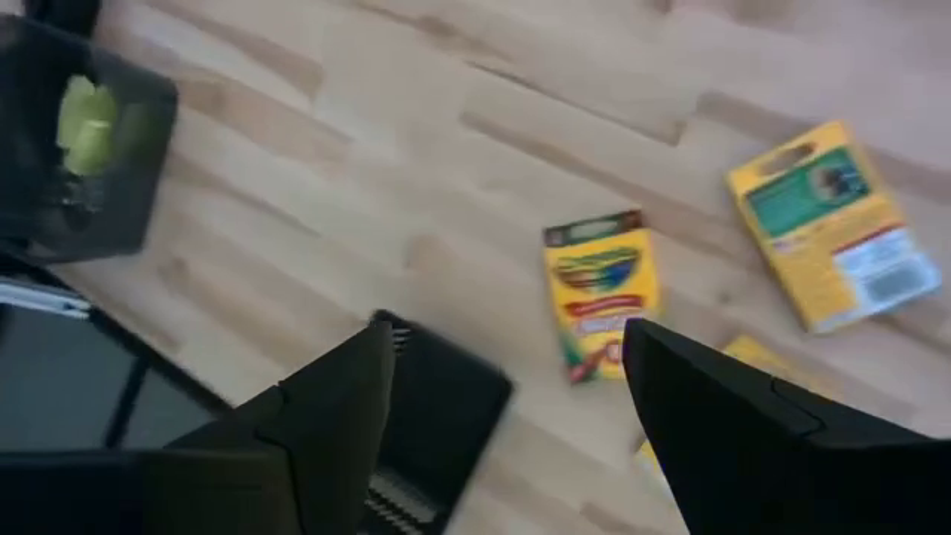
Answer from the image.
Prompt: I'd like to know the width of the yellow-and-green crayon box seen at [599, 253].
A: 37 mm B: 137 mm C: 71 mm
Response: C

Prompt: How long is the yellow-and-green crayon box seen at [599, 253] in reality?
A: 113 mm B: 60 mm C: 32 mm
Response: A

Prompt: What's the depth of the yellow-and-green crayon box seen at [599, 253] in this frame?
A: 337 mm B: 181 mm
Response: A

